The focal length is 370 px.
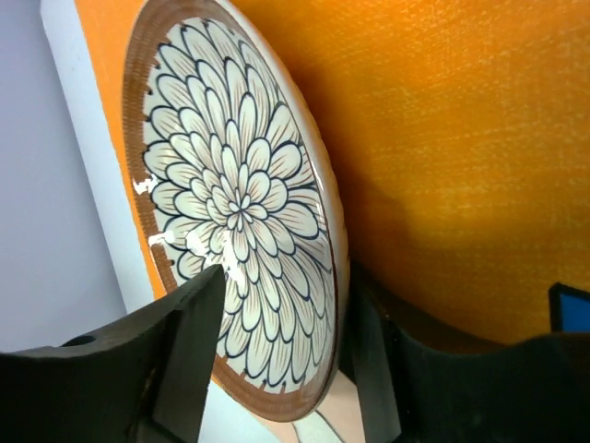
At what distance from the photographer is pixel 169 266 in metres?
0.26

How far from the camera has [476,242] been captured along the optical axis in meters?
0.10

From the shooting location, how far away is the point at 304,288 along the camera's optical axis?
6.64 inches

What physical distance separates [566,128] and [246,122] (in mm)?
127

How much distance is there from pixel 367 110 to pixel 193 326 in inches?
3.38

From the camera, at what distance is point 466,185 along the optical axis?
0.10 metres

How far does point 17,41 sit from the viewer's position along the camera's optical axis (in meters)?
0.58

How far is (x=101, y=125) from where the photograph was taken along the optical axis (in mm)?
456

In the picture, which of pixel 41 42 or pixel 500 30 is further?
pixel 41 42

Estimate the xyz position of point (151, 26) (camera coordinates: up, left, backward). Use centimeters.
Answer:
(9.5, 7.0, -17.3)

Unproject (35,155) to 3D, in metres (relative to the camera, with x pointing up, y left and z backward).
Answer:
(0.114, 0.434, -0.598)

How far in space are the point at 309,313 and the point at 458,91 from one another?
4.42 inches

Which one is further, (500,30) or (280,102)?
(280,102)

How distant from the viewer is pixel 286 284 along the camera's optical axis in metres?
0.18

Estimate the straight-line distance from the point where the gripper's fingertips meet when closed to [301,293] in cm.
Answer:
2.7

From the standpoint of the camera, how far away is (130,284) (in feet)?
1.91

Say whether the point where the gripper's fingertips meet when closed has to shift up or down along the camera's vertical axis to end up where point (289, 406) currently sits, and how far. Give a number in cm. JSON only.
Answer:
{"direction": "down", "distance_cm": 6.3}

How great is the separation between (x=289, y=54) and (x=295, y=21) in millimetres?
12

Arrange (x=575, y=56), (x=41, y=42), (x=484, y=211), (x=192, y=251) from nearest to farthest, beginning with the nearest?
1. (x=575, y=56)
2. (x=484, y=211)
3. (x=192, y=251)
4. (x=41, y=42)

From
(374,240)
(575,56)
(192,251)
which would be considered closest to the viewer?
(575,56)

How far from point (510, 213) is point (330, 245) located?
48mm

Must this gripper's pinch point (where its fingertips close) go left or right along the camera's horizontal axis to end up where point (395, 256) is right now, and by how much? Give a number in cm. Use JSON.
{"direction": "right", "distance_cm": 3.9}

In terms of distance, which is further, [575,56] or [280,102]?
[280,102]

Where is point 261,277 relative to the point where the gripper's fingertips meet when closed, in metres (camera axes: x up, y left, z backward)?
(-0.010, 0.014, -0.052)

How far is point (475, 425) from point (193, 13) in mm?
166

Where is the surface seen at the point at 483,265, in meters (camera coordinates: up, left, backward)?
(-0.011, -0.052, -0.101)

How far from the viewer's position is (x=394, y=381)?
7.6 cm
